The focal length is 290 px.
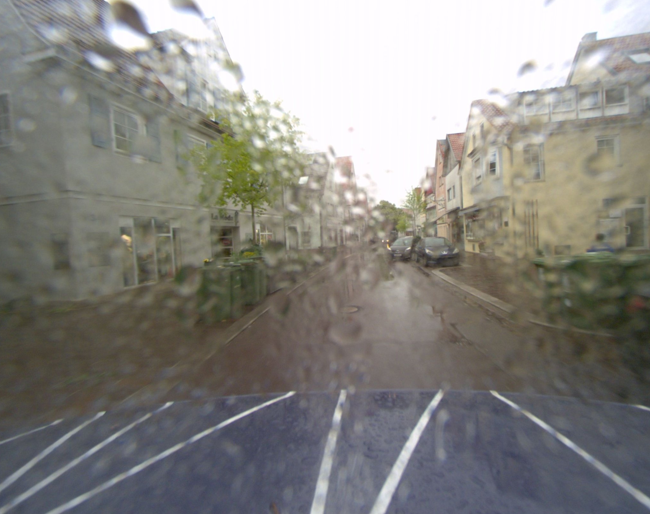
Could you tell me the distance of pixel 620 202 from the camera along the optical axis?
41.5 ft

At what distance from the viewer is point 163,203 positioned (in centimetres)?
1008

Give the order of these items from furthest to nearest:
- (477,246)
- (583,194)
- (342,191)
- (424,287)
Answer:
1. (342,191)
2. (477,246)
3. (583,194)
4. (424,287)

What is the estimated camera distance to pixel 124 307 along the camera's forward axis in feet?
28.1

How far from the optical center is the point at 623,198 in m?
12.7

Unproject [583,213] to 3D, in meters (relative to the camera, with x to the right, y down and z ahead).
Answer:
(12.58, -2.12, 13.16)

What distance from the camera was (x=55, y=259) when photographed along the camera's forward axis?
7.75m

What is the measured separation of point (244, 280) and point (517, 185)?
1401 centimetres

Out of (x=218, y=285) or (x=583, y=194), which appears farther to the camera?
(x=583, y=194)

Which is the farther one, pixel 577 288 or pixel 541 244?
pixel 541 244

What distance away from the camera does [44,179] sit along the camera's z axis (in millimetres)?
7550

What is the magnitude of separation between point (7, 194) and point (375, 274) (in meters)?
11.9

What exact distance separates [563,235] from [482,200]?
4.24 m

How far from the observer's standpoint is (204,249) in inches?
472

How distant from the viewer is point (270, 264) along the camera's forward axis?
8.75 metres

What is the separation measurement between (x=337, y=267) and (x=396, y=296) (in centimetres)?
842

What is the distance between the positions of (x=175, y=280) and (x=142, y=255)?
1.37 meters

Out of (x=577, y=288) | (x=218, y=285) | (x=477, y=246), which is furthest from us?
(x=477, y=246)

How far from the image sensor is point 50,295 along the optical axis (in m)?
7.94

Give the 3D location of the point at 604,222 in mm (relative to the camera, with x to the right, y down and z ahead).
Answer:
(13340, -1626, 12850)

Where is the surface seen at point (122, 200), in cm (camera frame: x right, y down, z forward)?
(-579, -166, 878)

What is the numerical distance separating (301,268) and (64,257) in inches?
295

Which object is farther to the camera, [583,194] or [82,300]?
[583,194]
